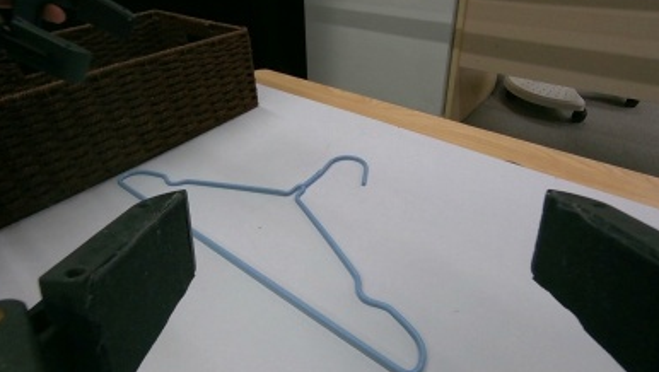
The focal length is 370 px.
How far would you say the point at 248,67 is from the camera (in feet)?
1.800

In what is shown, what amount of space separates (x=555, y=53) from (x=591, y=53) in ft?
0.330

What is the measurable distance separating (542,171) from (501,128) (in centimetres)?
131.6

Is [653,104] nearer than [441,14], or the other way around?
[441,14]

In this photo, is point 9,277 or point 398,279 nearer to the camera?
point 398,279

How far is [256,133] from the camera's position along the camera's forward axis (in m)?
0.520

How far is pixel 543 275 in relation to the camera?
8.9 cm

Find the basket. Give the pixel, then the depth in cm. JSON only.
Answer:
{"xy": [103, 104], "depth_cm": 41.3}

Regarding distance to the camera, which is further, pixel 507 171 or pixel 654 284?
pixel 507 171

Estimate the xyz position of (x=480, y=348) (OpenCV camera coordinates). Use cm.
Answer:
(10.4, 11.3, 25.7)

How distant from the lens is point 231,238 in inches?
14.08

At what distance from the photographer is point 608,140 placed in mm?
1503

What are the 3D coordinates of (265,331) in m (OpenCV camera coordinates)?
(-0.047, 0.108, 0.277)

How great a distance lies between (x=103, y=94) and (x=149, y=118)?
59mm

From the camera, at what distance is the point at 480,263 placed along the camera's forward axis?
316 millimetres

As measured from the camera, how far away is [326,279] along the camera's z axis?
31.3 cm

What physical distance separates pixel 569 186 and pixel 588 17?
1041mm

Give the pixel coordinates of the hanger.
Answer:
(325, 236)

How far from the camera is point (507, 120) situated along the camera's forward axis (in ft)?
5.549
